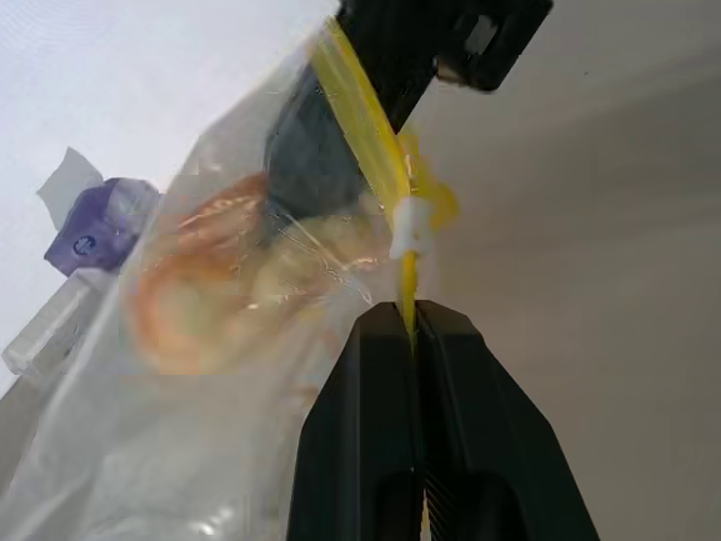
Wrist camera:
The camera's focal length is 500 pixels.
- viewer distance to pixel x=366, y=83: 11.6 centimeters.
- est. distance pixel x=366, y=83 to pixel x=310, y=442: 8.4 centimeters.
- pixel x=309, y=446 range from camera: 6.4 centimeters.
- real distance pixel x=84, y=186 to pixel x=93, y=198: 1.9 centimeters.
- estimated depth of pixel x=310, y=442: 6.5 centimeters.
